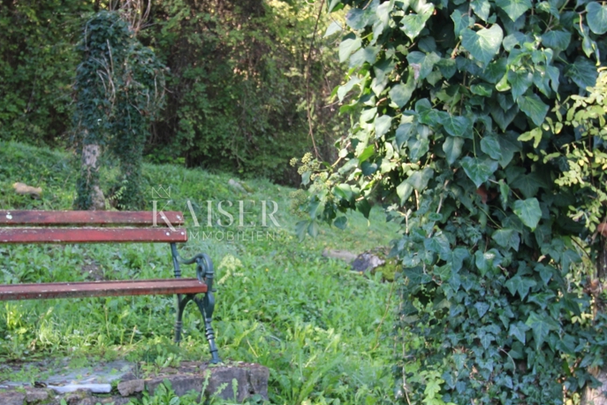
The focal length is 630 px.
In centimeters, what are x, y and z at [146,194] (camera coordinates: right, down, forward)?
(-209, -10, 823)

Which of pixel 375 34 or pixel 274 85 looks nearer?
pixel 375 34

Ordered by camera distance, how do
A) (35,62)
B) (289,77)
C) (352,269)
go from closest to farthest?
(352,269) < (35,62) < (289,77)

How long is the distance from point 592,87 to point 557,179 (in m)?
0.37

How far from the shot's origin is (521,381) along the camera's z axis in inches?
109

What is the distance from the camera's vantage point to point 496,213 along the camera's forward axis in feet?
8.95

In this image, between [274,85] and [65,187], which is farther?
[274,85]

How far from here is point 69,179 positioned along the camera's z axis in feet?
27.4

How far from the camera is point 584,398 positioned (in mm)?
2931

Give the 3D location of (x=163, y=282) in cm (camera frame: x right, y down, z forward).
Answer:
(-82, 47, 362)

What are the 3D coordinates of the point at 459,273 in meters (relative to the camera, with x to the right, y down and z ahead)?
(0.64, 0.30, 2.69)

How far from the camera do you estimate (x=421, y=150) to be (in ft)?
8.48

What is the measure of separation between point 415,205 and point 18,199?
537cm

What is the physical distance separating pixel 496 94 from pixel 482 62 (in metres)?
0.22

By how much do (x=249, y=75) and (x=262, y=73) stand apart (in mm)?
261

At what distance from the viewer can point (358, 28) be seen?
268 centimetres

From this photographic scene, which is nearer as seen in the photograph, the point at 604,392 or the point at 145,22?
the point at 604,392

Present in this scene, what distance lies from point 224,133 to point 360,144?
10109 millimetres

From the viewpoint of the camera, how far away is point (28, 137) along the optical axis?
34.9 feet

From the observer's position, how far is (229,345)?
405 cm

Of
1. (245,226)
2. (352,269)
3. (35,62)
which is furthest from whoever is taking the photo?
(35,62)

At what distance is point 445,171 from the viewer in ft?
8.78

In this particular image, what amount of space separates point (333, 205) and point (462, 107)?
727mm
